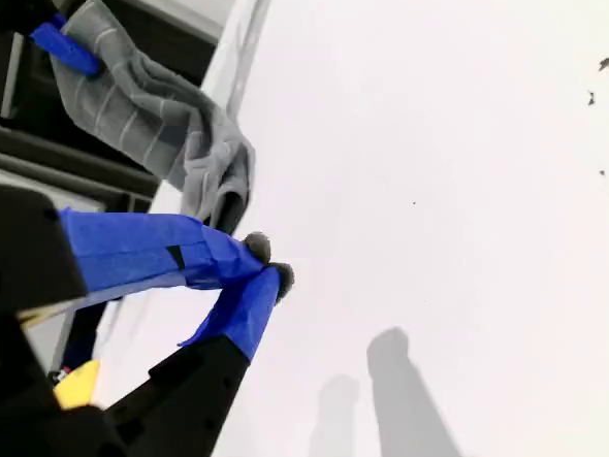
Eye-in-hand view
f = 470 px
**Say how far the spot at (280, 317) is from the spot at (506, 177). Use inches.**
5.4 inches

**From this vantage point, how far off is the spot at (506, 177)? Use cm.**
13.1 centimeters

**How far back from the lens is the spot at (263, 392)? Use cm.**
22.5 centimeters

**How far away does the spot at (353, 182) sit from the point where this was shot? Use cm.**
20.7 centimeters

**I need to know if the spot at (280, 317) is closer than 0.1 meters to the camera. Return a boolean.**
false

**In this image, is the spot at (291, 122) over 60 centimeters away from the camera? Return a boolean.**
false

